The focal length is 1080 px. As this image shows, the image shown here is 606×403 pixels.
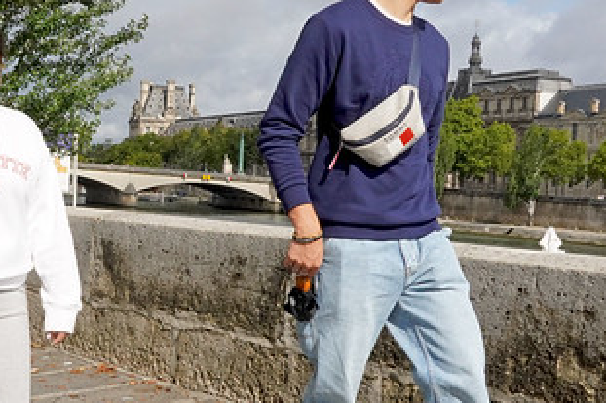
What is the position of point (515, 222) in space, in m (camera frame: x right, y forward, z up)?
(15.44, 81.00, -1.59)

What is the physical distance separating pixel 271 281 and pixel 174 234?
2.71ft

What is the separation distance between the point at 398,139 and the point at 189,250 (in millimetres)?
2636

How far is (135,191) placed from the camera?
78.8 m

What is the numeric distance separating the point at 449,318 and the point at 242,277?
7.20ft

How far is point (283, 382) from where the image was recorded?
15.9 feet

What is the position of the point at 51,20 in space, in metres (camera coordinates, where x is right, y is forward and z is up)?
(-4.12, 17.49, 2.98)

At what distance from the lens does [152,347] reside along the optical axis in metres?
5.65

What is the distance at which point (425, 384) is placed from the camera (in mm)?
3049

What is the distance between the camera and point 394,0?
3061mm

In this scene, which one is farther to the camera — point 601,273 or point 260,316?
point 260,316

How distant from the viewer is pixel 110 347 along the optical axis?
596 centimetres

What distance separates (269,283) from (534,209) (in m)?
76.4

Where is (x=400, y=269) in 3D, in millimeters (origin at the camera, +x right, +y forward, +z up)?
(264, 2989, -187)

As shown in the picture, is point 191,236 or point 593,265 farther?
point 191,236

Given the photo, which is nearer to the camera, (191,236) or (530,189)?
(191,236)

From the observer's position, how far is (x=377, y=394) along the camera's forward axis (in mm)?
4356

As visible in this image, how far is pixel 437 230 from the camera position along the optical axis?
313 centimetres

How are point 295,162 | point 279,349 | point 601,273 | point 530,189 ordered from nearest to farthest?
point 295,162 → point 601,273 → point 279,349 → point 530,189

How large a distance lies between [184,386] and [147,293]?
60 centimetres

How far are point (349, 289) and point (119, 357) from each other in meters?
3.19

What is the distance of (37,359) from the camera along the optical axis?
6.06m

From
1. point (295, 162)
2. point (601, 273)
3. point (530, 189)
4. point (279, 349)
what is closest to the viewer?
point (295, 162)
